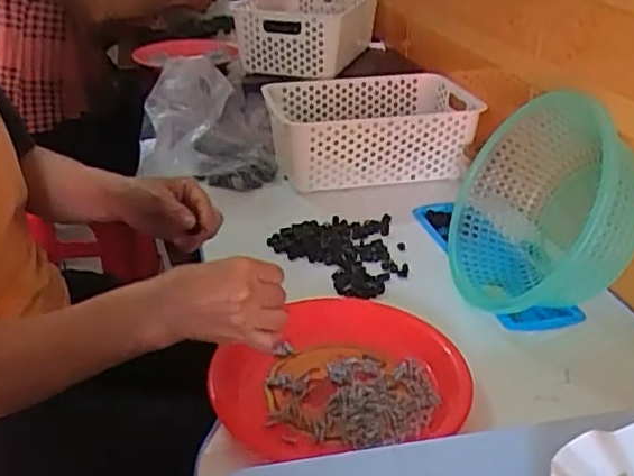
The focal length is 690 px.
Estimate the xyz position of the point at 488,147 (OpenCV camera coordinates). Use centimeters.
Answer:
(19.7, -10.4, 80.6)

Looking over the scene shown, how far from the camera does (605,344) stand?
2.248ft

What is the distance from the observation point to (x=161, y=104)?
0.920 metres

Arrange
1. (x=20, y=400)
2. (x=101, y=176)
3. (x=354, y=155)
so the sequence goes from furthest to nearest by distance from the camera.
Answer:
(x=354, y=155)
(x=101, y=176)
(x=20, y=400)

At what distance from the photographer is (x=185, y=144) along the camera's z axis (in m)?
0.939

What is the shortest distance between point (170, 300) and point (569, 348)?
387 mm

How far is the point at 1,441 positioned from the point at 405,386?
16.07 inches

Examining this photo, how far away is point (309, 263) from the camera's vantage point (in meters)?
0.807

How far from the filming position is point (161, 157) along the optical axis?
982 millimetres

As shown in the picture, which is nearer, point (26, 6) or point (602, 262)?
point (602, 262)

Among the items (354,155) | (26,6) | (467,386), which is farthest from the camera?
(26,6)

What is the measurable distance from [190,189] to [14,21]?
2.368 feet

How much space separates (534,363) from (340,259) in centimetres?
25.0

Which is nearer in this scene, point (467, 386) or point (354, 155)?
point (467, 386)

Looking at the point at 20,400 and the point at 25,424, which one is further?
the point at 25,424

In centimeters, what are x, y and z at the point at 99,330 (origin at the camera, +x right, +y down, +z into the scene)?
(-17.0, 7.2, 53.4)

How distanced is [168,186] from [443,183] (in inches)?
17.07

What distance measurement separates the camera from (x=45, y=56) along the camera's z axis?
1.293m

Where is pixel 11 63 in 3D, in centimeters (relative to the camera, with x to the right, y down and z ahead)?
(-52.1, -29.8, 115.7)

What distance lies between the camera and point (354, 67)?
114.0 centimetres

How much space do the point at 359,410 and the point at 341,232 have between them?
317mm

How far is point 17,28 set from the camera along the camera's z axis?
1.218m

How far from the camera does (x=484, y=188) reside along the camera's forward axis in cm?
81.7
